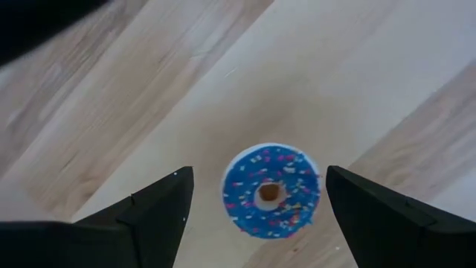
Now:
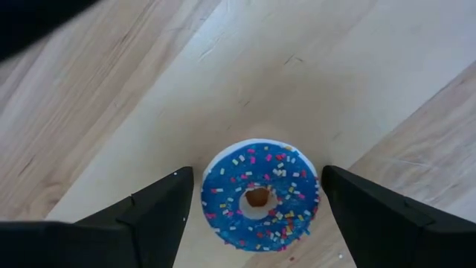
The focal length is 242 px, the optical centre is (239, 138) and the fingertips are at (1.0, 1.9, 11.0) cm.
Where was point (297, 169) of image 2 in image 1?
[303, 167]
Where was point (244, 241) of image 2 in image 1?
[257, 229]
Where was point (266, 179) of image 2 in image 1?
[278, 175]
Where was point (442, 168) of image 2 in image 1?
[422, 171]
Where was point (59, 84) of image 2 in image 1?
[104, 94]
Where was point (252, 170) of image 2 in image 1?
[267, 167]
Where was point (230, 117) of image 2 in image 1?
[247, 125]
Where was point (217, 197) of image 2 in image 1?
[237, 190]
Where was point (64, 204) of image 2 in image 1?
[97, 197]
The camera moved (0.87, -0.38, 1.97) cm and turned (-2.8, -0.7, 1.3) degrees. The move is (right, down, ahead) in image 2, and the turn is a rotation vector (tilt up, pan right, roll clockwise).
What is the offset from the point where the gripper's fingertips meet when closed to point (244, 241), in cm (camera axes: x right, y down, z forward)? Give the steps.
In image 1: (257, 229)
Lens distortion: small
Corrected for the turn = (257, 229) rotated by (2.8, 0.7, -1.3) degrees = (262, 215)
Parallax in y = 215 - 241 = -26 px
Pixels from centre = 215 - 138 = 77 px
Depth = (focal length * move down - pixels from centre * move ahead) / parallax = (242 * (-0.38) - 77 * 1.97) / (-26) = (-91.96 - 151.69) / (-26) = -243.65 / (-26) = 9.4 cm
Right of the camera = (x - centre x) * depth / focal length = (244 - 239) * 9.4 / 242 = 0.2 cm
Down from the camera = (y - centre y) * depth / focal length = (241 - 138) * 9.4 / 242 = 4.0 cm
From the fingertips = (right, down, depth) - fingertips = (0.2, 4.0, 9.4) - (1.0, 1.9, 11.0) = (-0.8, 2.1, -1.6) cm
Between the fingers? maybe
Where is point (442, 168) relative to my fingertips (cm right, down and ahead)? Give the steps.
In image 1: (422, 171)
Lens distortion: small
Corrected for the turn = (422, 171) rotated by (2.8, 0.7, -1.3) degrees = (426, 155)
Parallax in x = 426 - 442 = -16 px
Pixels from centre = 426 - 239 = 187 px
Depth = (focal length * move right - pixels from centre * move ahead) / parallax = (242 * 0.87 - 187 * 1.97) / (-16) = (210.54 - 368.39) / (-16) = -157.85 / (-16) = 9.9 cm
Right of the camera: about 8.5 cm
Down from the camera: about 1.3 cm
From the fingertips = (right, down, depth) - fingertips = (8.5, 1.3, 9.9) - (1.0, 1.9, 11.0) = (7.5, -0.6, -1.1) cm
Between the fingers? no
